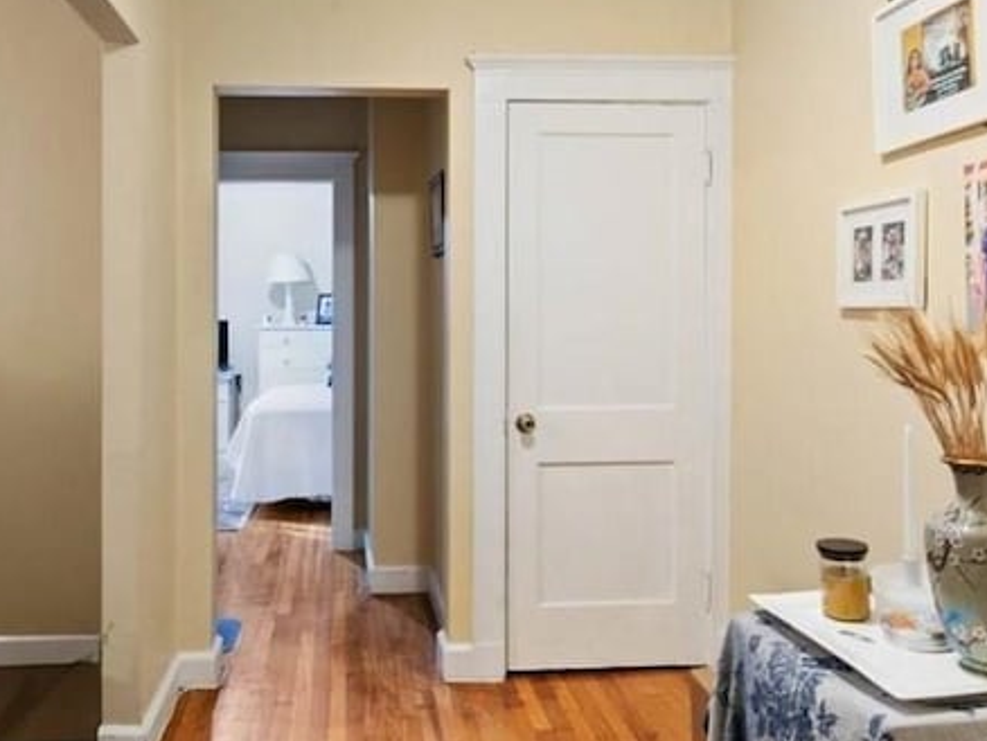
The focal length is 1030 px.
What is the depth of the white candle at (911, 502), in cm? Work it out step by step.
Edge pixels: (909, 423), (910, 562)
Real size ≈ 25.5 cm
Size in pixels = √((910 - 909)² + (562 - 423)²) = 139 px
Depth = focal length · real size / size in pixels = 1030 · 25.5 / 139 = 189.0 cm
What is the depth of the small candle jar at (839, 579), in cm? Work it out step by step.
Edge pixels: (840, 536), (847, 622)
Real size ≈ 14.9 cm
Size in pixels = √((847 - 840)² + (622 - 536)²) = 86 px
Depth = focal length · real size / size in pixels = 1030 · 14.9 / 86 = 178.5 cm
